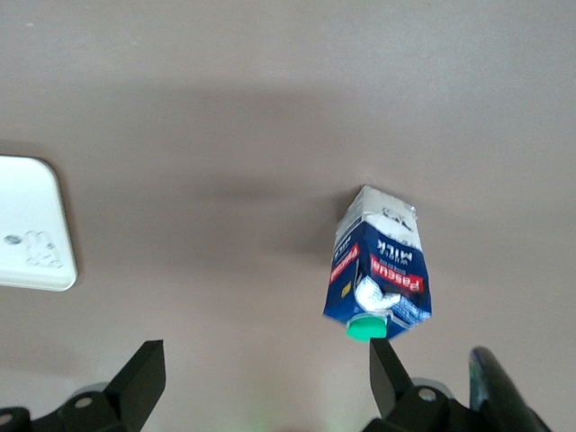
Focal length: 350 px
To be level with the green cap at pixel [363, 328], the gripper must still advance 0.120 m.
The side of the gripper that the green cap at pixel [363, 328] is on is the right.
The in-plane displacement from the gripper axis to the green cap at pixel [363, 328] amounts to 0.073 m to the right and 0.047 m down.
